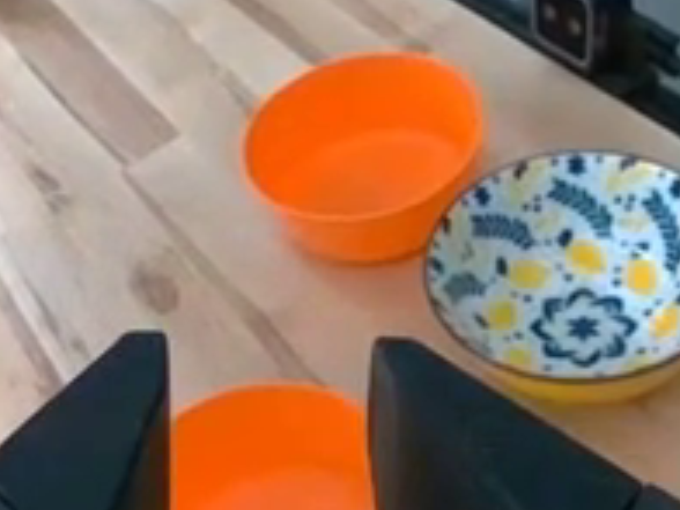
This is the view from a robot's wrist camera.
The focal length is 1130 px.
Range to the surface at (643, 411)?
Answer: 0.477 m.
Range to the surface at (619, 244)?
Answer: 0.511 m.
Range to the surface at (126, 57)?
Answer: 0.746 m.
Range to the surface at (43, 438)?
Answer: 0.079 m.
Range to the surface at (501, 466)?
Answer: 0.081 m.
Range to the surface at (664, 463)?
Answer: 0.460 m.
